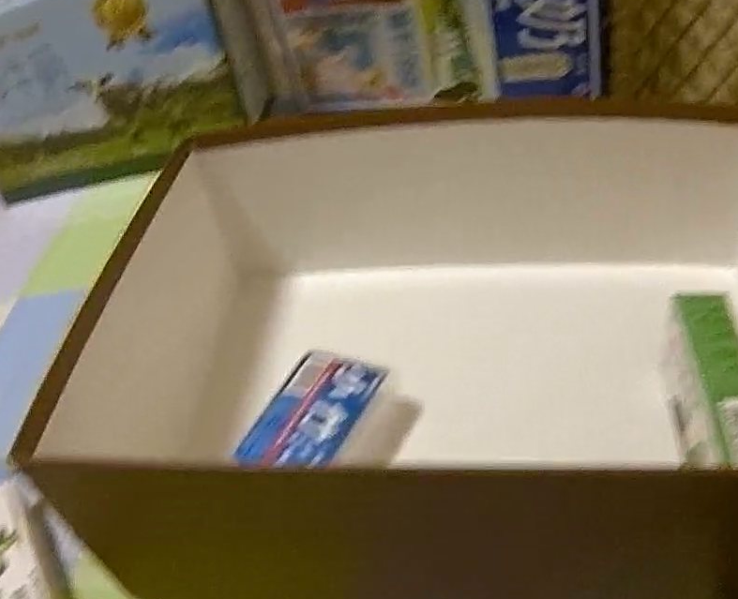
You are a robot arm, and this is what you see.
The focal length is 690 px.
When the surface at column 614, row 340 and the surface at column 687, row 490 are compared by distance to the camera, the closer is the surface at column 687, row 490.
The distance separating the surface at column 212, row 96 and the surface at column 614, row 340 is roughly 15.2 inches.
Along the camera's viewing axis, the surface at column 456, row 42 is 22.8 inches out.
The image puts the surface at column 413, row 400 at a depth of 14.9 inches.
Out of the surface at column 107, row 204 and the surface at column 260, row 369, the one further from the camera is the surface at column 107, row 204.
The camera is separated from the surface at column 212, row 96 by 22.9 inches.
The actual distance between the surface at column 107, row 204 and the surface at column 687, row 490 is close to 21.8 inches.
